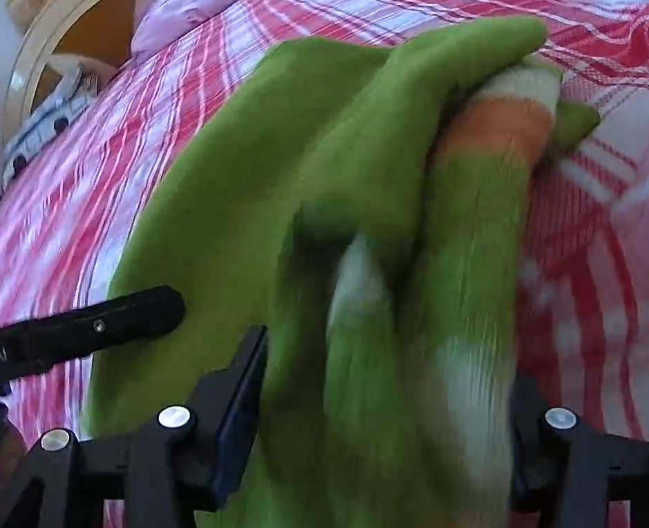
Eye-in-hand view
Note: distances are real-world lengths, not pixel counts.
Operator: Give me the direct distance from the spot at x=197, y=80 to the spot at x=44, y=93.
Robot: 1580 mm.
Operator: How distant is the spot at x=253, y=369 from the pale rounded headboard at x=97, y=3?
Robot: 2053 mm.
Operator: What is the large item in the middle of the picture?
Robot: A green knitted garment
Operator: What's the length of the vector from the spot at x=113, y=61 to the spot at x=92, y=483?
Robot: 2072 mm.
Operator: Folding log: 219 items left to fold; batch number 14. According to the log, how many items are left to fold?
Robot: There are 219 items left to fold.
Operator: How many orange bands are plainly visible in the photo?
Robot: There is one orange band.
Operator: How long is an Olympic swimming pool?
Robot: 50 metres
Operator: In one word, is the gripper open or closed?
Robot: Open
Operator: camera to the pale rounded headboard at x=97, y=3 distance pls
Robot: 1446 mm.
